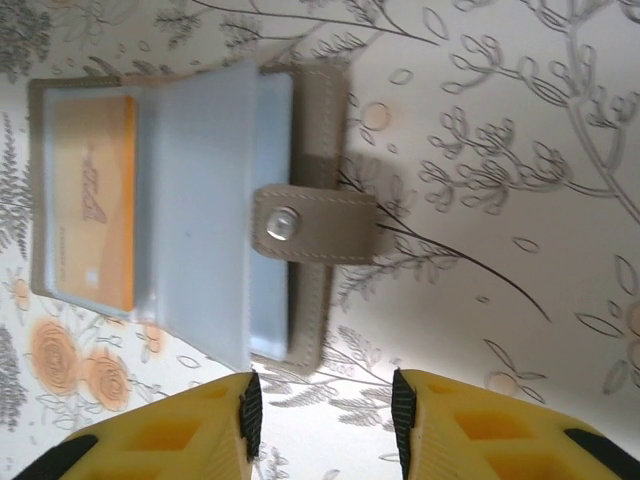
[request] Suppose two grippers wait at opposite side edges of the image. Which one, right or left, has the longer reach to the card holder at pixel <216, 132>?
[reply] Right.
[request] Would a small pan to the right move the card holder at pixel <216, 132> closer to the edge of the picture?
[reply] Yes.
[request] Nudging the orange-edged credit card at pixel <92, 129> sideways with fingers on its right side in the camera's view: toward the gripper or away from the gripper?
[reply] Away from the gripper.
